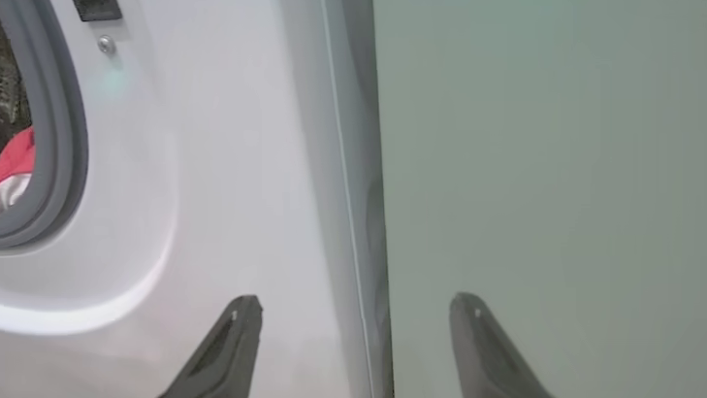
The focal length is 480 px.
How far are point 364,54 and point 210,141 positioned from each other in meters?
0.091

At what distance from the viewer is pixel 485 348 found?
0.295ft

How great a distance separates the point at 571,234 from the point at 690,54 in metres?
0.099

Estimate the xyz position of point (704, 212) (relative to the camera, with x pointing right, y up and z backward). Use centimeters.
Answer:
(17.8, -0.6, -23.9)

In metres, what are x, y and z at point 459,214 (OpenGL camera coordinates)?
(0.060, -0.009, -0.269)

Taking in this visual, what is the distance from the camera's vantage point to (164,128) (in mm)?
281

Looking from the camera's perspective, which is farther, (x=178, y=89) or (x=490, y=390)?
(x=178, y=89)

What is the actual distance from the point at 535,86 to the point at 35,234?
37.0cm

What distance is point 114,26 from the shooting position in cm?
25.6

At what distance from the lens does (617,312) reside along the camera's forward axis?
28.3 centimetres

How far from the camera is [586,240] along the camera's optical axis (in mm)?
261

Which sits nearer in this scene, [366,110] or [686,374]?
[366,110]

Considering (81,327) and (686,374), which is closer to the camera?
(686,374)

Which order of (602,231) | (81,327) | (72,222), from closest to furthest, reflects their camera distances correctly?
1. (602,231)
2. (72,222)
3. (81,327)

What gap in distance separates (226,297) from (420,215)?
0.498 feet

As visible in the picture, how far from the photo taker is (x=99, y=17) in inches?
10.02

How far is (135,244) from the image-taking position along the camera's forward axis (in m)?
0.344

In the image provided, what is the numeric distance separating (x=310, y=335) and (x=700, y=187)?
0.248 m

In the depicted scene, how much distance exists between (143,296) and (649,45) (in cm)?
34.4

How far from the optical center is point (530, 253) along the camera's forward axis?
0.273m

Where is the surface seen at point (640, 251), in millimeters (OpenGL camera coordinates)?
(158, -29, -258)

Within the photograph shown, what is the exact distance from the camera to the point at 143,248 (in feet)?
1.120

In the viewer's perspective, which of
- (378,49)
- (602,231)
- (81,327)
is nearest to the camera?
(378,49)
